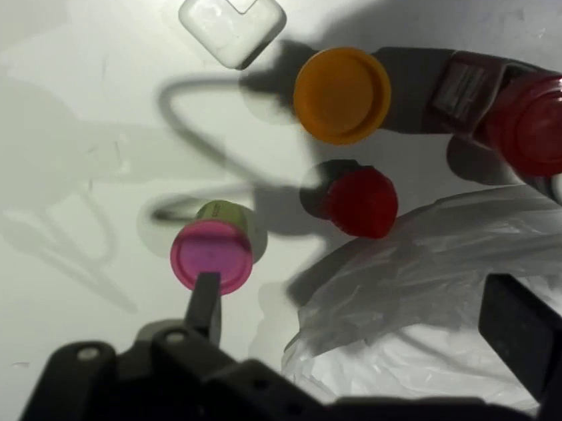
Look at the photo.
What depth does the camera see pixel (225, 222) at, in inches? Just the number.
11.4
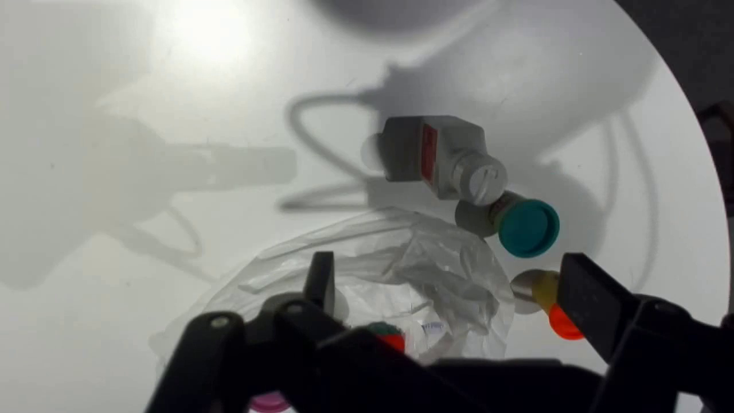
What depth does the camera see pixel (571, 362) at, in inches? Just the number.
19.0
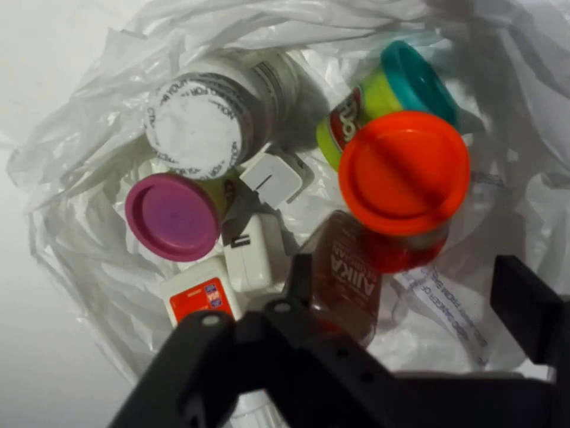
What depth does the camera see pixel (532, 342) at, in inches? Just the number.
5.0
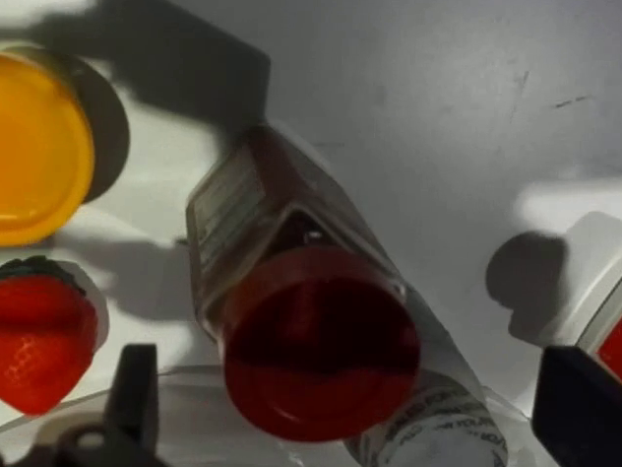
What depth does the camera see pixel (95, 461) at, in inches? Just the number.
4.1
